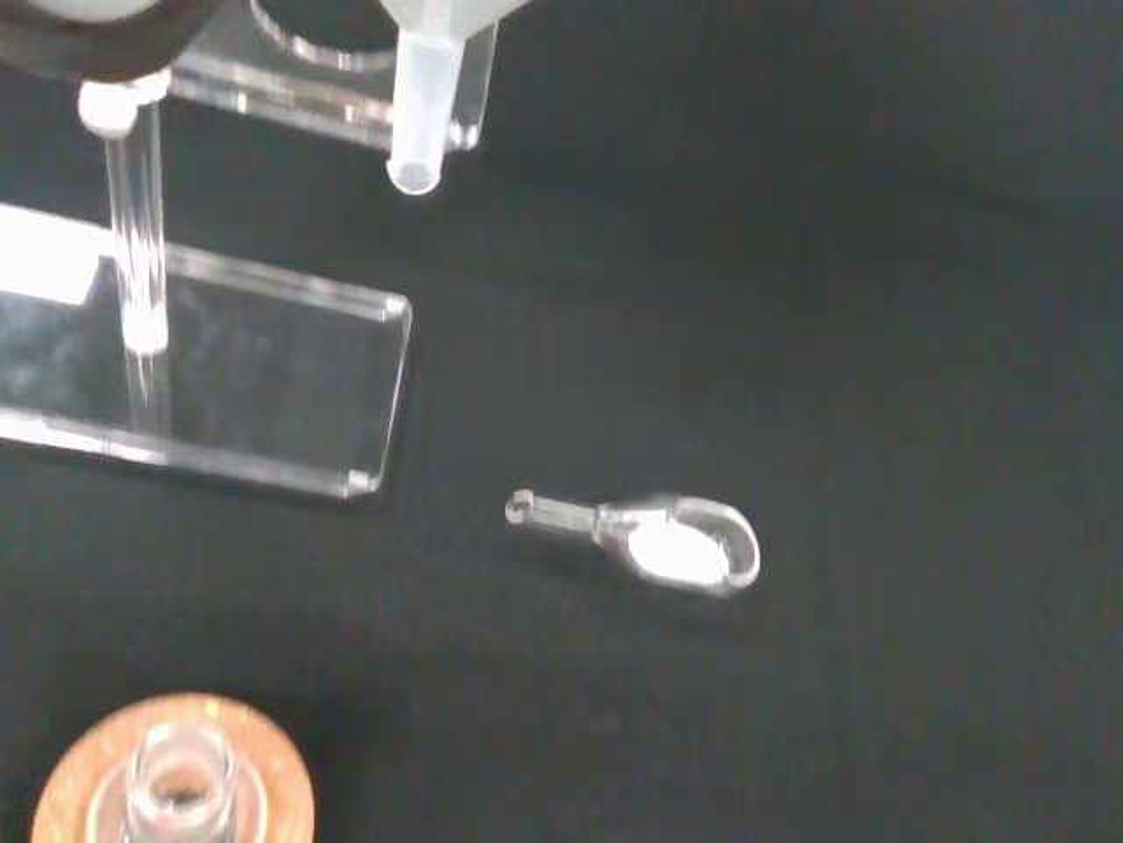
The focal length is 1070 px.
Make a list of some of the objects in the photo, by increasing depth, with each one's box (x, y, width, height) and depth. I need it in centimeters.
clear glass tube: [125, 724, 112, 119], 28.5 cm
round cork ring: [32, 694, 282, 149], 31.2 cm
clear glass tube: [105, 100, 63, 255], 35.3 cm
clear acrylic stand: [0, 81, 411, 416], 42.3 cm

